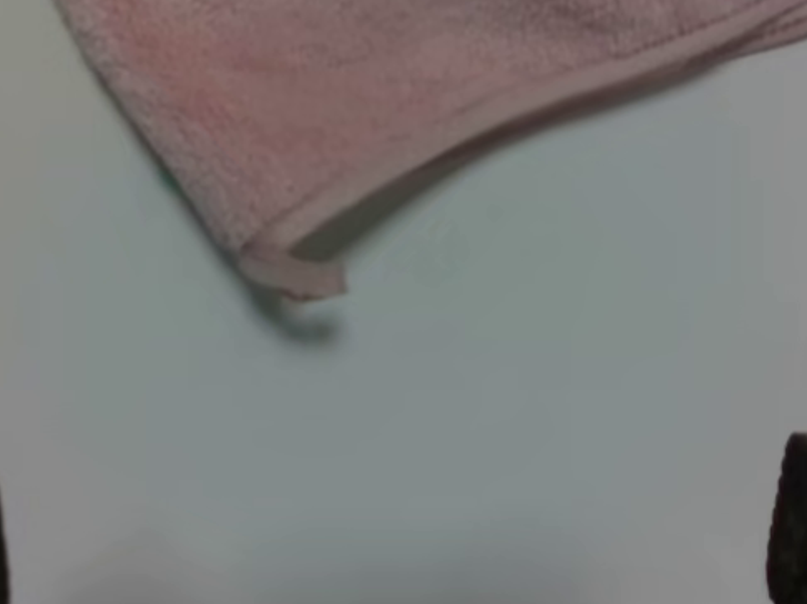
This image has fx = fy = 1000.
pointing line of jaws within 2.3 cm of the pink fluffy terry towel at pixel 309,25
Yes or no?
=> No.
